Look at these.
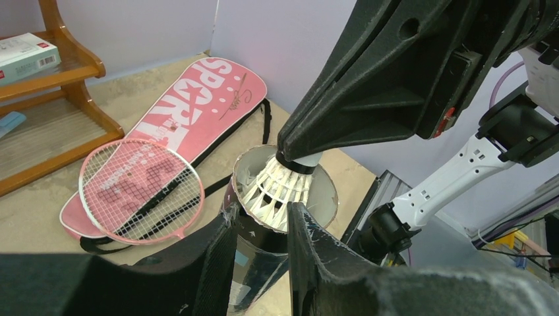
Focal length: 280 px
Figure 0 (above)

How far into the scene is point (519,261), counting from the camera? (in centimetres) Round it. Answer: 77 cm.
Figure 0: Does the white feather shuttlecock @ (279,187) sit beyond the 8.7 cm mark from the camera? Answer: Yes.
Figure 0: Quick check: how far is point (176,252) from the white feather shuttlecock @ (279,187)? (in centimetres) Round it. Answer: 8 cm.
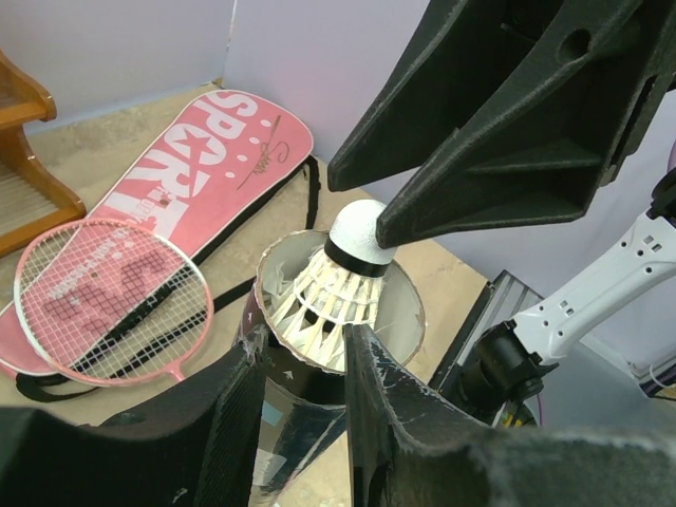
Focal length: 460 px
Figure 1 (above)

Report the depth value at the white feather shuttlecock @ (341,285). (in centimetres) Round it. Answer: 16 cm.
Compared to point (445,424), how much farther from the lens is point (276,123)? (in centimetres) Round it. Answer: 84 cm.
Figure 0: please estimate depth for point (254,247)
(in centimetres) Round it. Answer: 15 cm.
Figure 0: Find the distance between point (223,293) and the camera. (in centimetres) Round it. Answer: 9 cm.
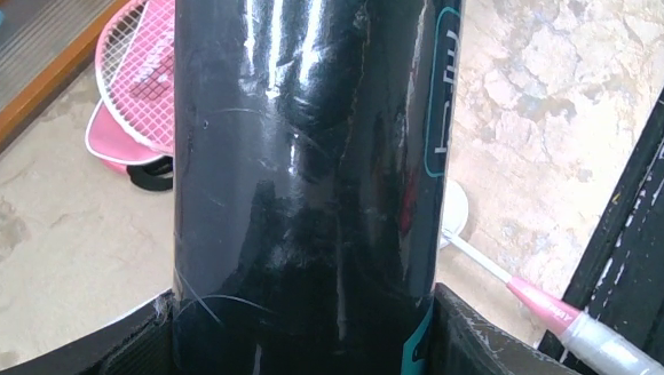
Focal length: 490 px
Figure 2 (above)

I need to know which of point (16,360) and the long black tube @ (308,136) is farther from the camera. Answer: Point (16,360).
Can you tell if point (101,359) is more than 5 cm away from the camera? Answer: Yes.
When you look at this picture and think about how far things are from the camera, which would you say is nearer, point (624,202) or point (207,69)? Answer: Point (207,69).
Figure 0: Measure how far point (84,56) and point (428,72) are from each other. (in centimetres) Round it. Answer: 59 cm.
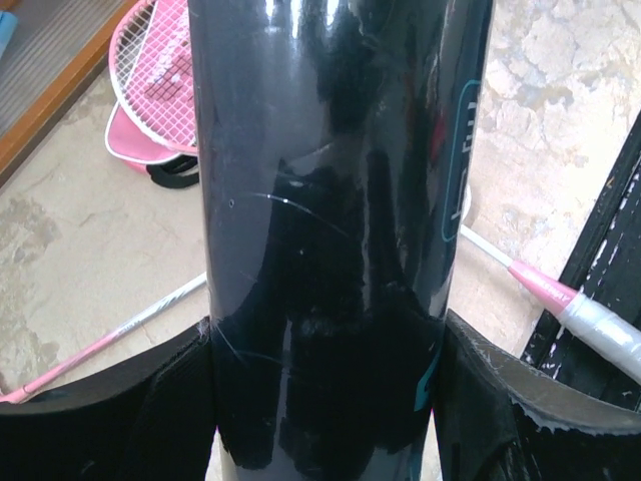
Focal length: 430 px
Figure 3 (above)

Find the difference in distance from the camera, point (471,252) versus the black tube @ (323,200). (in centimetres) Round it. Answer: 24 cm.
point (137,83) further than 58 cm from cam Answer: No.
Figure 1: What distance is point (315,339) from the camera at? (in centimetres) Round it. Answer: 15 cm.
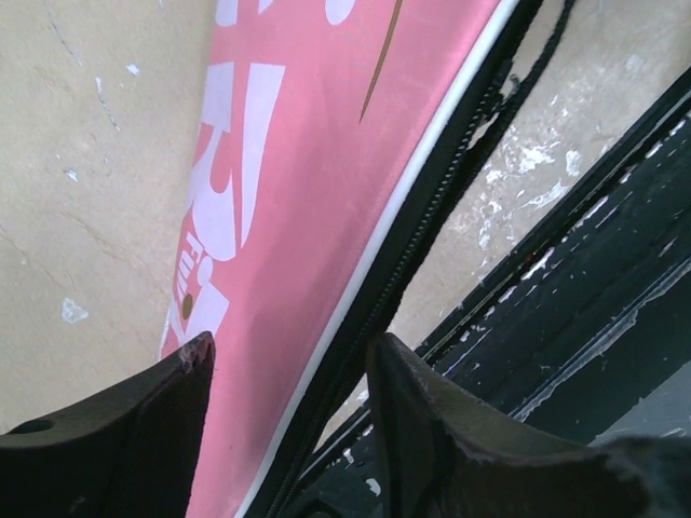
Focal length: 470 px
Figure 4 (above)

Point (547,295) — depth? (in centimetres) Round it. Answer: 28 cm.
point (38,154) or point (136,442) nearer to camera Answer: Point (136,442).
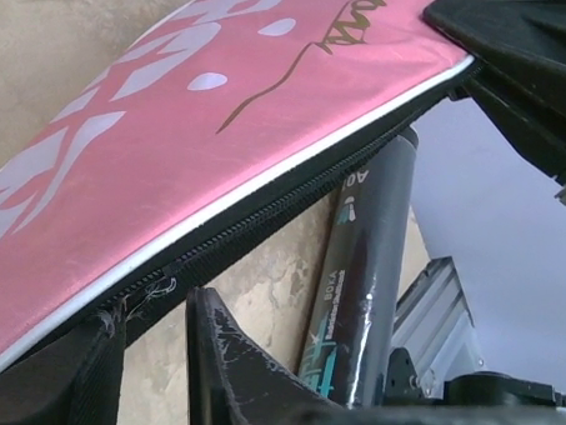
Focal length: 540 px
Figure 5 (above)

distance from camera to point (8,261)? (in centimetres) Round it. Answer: 14 cm.
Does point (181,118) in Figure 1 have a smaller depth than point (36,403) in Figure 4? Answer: No.
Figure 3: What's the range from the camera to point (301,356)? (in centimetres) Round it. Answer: 10 cm.
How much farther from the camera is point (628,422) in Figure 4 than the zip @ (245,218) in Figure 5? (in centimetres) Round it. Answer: 14 cm.
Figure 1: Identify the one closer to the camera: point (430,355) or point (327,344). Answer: Point (327,344).
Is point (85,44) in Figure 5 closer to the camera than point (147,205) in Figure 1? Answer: Yes.
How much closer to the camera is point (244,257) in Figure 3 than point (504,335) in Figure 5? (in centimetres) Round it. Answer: 66 cm.
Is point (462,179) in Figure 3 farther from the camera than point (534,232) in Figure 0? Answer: No.
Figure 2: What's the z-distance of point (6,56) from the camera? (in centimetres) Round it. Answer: 56 cm.
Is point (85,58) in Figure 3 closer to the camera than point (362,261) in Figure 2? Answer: No.
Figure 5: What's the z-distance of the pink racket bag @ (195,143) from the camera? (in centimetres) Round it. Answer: 17 cm.
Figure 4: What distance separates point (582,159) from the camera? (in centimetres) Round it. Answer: 27 cm.
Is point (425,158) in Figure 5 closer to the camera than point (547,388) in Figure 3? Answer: No.
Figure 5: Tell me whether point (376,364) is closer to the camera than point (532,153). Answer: No.
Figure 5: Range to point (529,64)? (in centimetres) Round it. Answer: 21 cm.
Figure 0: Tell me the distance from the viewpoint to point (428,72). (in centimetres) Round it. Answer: 14 cm.
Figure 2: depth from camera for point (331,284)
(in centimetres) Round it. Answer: 10 cm.
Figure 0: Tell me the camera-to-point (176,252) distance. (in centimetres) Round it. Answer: 8 cm.
